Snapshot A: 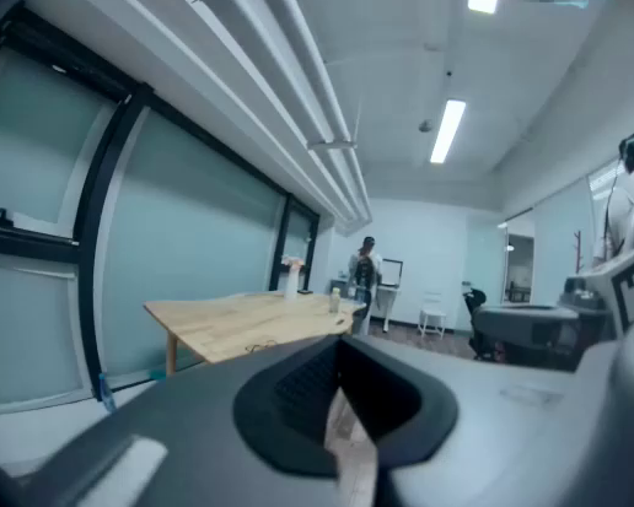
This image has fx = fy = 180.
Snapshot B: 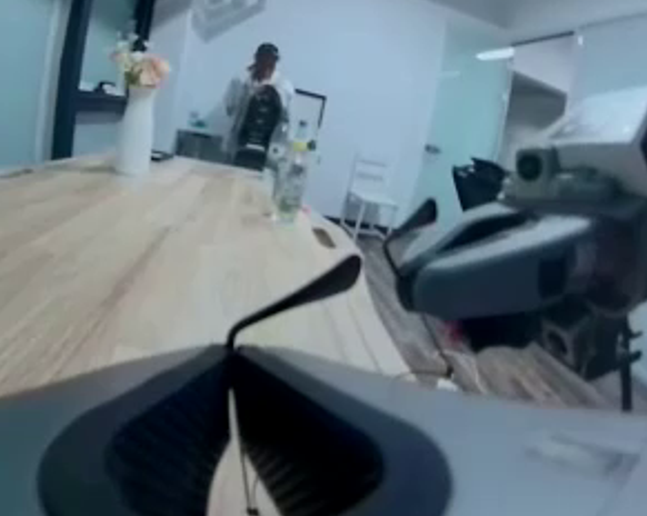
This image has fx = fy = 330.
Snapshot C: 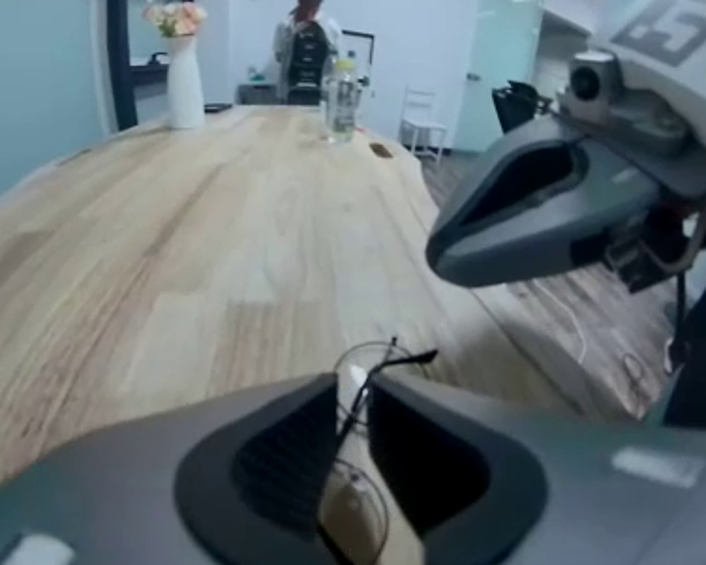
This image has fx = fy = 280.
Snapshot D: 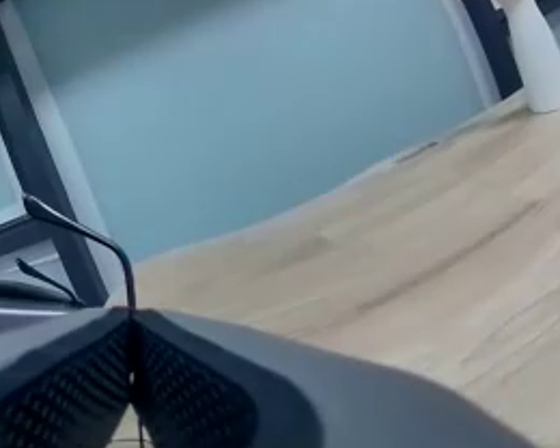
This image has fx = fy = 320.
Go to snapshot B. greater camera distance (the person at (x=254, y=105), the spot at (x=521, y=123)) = The spot at (x=521, y=123).
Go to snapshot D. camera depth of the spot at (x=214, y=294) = 48 cm.
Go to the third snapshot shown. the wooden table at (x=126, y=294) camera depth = 19 cm.
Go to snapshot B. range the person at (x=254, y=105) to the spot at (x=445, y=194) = 267 cm.
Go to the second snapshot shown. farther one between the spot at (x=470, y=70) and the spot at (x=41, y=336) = The spot at (x=470, y=70).
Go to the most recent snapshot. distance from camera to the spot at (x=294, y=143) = 111 cm.
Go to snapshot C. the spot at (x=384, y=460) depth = 10 cm.
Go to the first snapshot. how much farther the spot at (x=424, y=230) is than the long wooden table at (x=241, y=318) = 262 cm.
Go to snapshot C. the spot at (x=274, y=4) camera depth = 203 cm.
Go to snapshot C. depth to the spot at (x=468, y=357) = 18 cm.
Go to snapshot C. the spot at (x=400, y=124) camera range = 306 cm.
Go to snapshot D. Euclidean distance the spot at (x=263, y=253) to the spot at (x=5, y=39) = 108 cm.
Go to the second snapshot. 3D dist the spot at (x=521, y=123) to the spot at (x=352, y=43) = 230 cm.
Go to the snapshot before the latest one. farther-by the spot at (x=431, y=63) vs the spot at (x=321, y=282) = 239 cm.
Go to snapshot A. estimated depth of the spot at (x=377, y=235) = 382 cm.
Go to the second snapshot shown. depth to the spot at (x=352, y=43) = 309 cm.
